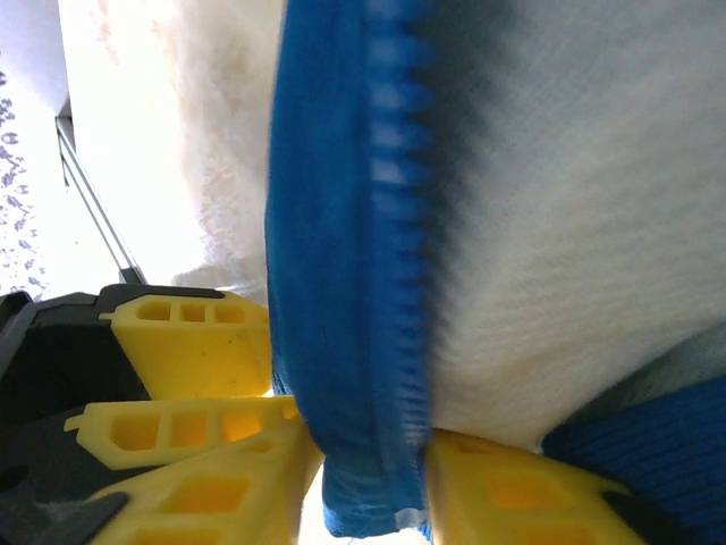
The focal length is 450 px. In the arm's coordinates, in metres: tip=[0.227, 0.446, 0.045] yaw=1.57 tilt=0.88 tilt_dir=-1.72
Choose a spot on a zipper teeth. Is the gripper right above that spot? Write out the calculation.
Zipper teeth: at (391, 285)
Spot straight below the gripper: (366, 446)
Gap right in the image ≈ 0.011 m
Gap up in the image ≈ 0.040 m
Image right, in the arm's axes = (cos(yaw), sin(yaw)) = (cos(1.57), sin(1.57)) = (0.001, 1.000)
Image up, in the arm's axes = (-sin(yaw), cos(yaw)) = (-1.000, 0.001)
Move = gap right × image right + gap up × image up = 0.011 × (0.001, 1.000) + 0.040 × (-1.000, 0.001) = (-0.040, 0.011) m
Target = tip + move = (0.227, 0.446) + (-0.040, 0.011) = (0.187, 0.457) m
Length of the move = √((-0.040)² + 0.011²) = 0.041 m
Lined up (within 0.02 m)? 0.041 ≥ 0.02, so no
